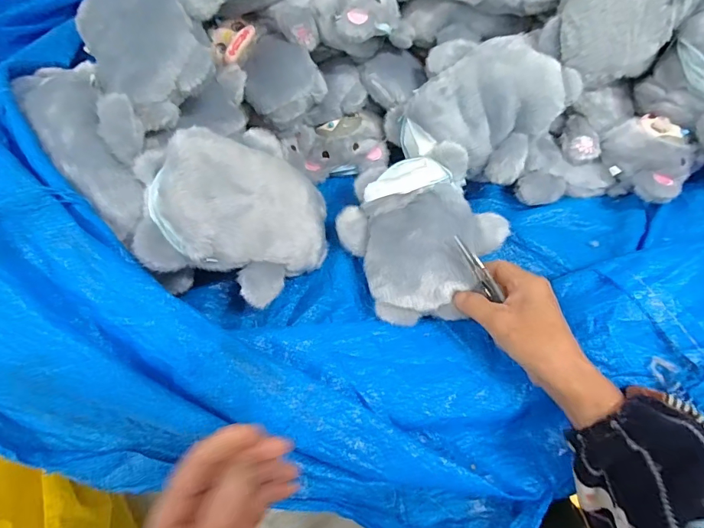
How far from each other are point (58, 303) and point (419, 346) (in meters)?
0.30

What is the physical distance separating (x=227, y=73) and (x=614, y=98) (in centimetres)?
44.0

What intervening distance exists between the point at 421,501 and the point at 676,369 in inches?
9.74

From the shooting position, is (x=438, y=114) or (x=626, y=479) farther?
(x=438, y=114)

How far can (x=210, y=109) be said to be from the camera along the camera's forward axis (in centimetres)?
43.1

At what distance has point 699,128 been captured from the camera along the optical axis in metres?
0.45

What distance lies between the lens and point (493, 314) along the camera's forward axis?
13.74 inches

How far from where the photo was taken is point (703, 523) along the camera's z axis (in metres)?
0.26

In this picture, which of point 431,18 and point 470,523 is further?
point 431,18

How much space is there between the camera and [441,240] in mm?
395

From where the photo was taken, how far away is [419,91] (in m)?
0.48

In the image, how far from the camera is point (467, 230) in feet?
1.32

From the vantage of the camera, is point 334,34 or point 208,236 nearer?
point 208,236

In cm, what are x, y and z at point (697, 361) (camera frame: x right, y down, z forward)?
(28.6, 8.1, 35.4)

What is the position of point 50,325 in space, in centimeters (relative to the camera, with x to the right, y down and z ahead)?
(-22.6, 4.6, 32.2)

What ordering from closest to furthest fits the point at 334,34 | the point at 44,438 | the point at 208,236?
the point at 208,236 < the point at 44,438 < the point at 334,34

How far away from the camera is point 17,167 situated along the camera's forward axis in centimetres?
36.6

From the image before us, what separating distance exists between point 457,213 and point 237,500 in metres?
0.30

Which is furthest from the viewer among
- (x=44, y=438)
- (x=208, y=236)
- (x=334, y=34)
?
(x=334, y=34)

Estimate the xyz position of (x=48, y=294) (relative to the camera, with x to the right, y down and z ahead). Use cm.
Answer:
(-23.8, 2.4, 33.6)

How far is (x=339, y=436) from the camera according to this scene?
0.34 m

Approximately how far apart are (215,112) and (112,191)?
13.1cm

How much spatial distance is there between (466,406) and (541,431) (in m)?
0.07
